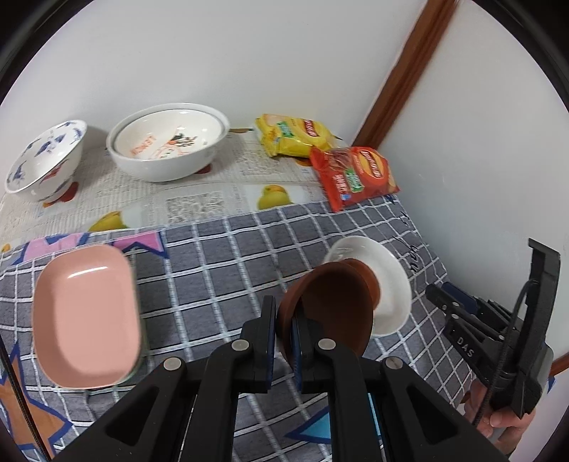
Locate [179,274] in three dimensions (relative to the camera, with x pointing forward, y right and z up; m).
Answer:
(0.225, -0.113, -0.030)

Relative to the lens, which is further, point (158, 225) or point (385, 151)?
point (385, 151)

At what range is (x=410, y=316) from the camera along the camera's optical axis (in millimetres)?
281

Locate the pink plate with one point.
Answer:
[85,320]

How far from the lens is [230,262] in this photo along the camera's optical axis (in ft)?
0.825

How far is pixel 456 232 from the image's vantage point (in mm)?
417

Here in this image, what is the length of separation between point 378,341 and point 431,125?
52.7cm

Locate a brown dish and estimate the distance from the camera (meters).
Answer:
(331, 313), 0.129 meters

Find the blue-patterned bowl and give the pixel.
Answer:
(44, 161)

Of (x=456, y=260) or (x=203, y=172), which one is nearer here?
(x=203, y=172)

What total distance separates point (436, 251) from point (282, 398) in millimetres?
531

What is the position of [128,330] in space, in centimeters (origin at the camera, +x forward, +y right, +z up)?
(16.4, -14.8, -8.1)

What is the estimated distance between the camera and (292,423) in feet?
0.555

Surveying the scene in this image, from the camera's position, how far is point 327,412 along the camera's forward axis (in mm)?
182

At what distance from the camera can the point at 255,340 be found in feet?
0.253

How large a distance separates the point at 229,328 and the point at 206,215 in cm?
14.7

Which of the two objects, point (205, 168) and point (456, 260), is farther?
point (456, 260)

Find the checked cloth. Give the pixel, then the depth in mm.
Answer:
[221,269], 243 mm

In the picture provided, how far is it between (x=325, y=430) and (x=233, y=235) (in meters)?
0.258

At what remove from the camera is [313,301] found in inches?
5.11

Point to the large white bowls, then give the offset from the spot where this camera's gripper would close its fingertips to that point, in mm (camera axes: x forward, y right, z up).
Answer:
(167, 141), offset (192, -203, 224)

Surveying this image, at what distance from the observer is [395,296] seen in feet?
0.794
